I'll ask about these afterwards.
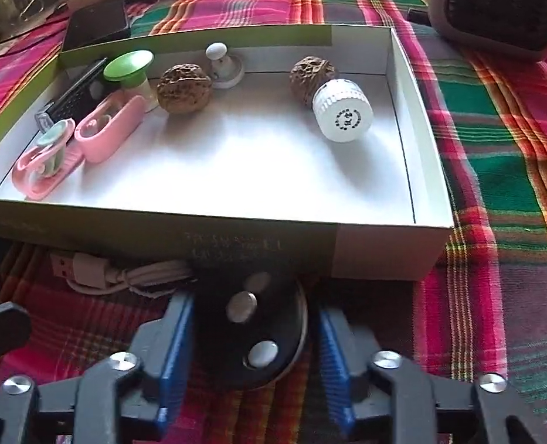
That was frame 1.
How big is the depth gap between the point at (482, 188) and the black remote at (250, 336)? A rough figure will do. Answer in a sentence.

It's 0.04 m farther away.

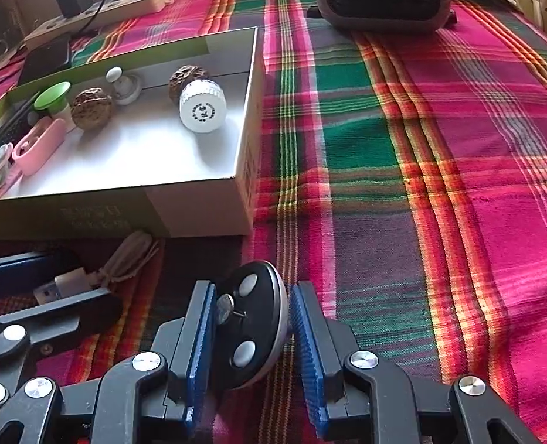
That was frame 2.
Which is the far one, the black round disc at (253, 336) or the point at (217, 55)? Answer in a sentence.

The point at (217, 55) is the farther one.

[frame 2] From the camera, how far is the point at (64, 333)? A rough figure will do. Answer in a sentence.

It's about 0.11 m away.

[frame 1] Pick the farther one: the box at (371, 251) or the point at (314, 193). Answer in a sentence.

That's the point at (314, 193).

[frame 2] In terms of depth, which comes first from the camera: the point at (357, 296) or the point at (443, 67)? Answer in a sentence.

It looks like the point at (357, 296) is nearer.

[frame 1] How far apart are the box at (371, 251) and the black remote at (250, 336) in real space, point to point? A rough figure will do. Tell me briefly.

Close to 0.05 m.

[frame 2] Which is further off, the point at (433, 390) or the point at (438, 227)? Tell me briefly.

The point at (438, 227), I'd say.

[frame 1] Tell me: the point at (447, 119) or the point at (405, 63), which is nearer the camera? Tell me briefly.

The point at (405, 63).

